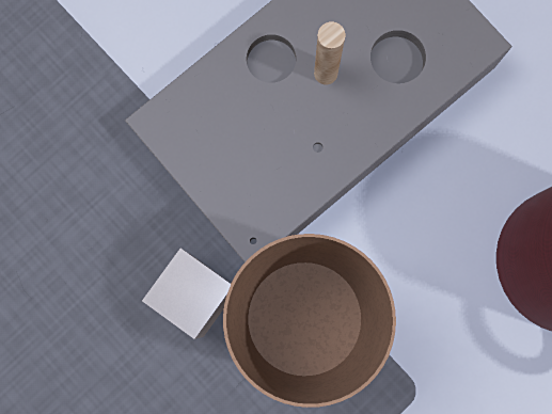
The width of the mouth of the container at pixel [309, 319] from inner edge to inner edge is 0.075 m.
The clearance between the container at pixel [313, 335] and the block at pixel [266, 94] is 0.005 m.
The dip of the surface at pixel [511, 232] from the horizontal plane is 90°.
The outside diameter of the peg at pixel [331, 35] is 0.014 m.
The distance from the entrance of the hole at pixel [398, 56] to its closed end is 0.009 m.
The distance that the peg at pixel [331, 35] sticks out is 0.050 m.
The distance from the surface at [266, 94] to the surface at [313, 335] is 0.145 m.
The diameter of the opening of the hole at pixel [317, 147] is 0.006 m.
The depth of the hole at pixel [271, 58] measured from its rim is 0.007 m.
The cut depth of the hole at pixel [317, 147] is 0.003 m.
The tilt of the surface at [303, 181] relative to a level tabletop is 0°.
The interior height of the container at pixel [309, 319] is 0.095 m.
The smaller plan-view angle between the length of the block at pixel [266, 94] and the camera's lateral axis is 40°.
